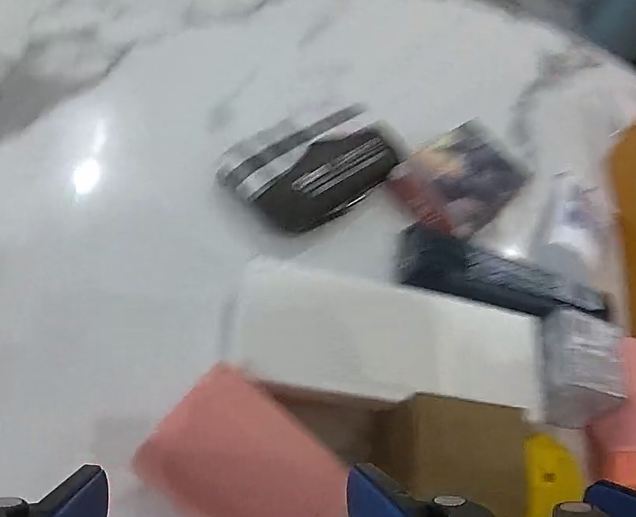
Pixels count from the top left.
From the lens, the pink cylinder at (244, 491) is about 0.18 m away.
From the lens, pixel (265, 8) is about 0.42 m away.
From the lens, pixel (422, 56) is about 0.44 m away.
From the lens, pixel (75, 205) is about 0.28 m away.
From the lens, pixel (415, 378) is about 0.25 m away.
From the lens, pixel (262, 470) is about 0.19 m away.
